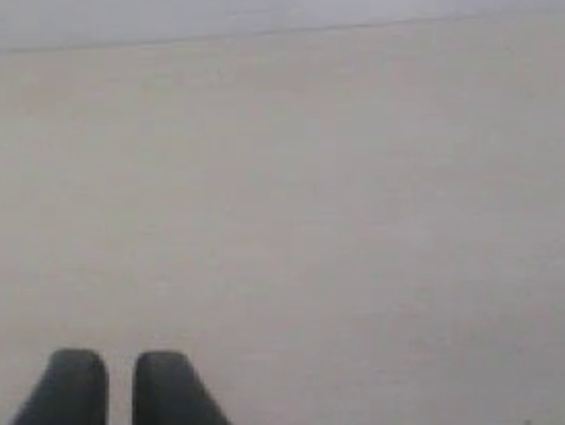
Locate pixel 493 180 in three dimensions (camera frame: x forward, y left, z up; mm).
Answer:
(529, -104, 16)

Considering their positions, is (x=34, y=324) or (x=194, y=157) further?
(x=194, y=157)

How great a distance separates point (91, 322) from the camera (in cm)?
42.5

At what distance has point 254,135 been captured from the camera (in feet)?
1.867

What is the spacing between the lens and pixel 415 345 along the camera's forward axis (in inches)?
16.59

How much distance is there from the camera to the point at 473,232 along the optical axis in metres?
0.490

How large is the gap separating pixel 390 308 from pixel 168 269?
0.099m

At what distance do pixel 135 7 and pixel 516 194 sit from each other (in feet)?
0.908

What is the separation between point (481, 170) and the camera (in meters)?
0.539

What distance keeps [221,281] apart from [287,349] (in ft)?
0.174

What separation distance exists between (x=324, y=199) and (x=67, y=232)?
0.129 metres

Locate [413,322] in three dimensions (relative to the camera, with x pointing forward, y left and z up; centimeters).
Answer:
(43.4, -5.3, -4.5)

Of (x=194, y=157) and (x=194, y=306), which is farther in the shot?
(x=194, y=157)

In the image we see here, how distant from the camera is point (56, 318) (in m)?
0.427

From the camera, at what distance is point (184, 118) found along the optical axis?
58.5 centimetres

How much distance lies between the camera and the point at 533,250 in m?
0.478

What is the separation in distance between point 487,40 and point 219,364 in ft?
1.158

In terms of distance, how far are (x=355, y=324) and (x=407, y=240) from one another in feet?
0.225

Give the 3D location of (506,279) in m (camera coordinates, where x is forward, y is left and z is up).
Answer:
(0.460, -0.095, -0.029)

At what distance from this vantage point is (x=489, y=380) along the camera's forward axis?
1.329 ft
